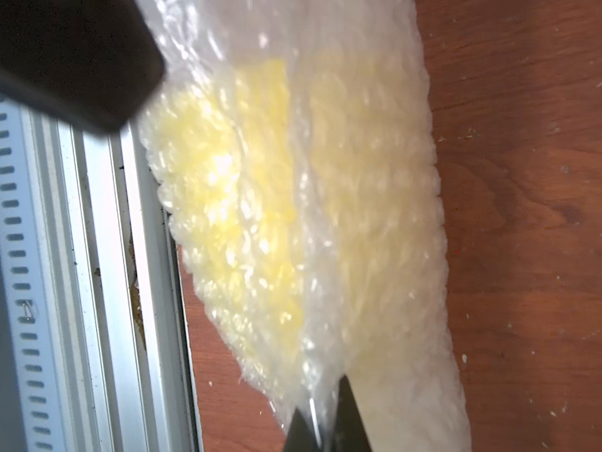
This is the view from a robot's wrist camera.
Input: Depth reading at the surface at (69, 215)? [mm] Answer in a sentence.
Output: It's about 243 mm away.
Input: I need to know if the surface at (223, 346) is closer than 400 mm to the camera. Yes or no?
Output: Yes
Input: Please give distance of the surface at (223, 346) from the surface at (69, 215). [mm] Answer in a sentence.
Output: They're about 135 mm apart.
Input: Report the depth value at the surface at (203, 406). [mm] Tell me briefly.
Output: Somewhere near 227 mm.
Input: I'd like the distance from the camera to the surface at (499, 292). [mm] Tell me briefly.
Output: 149 mm from the camera.
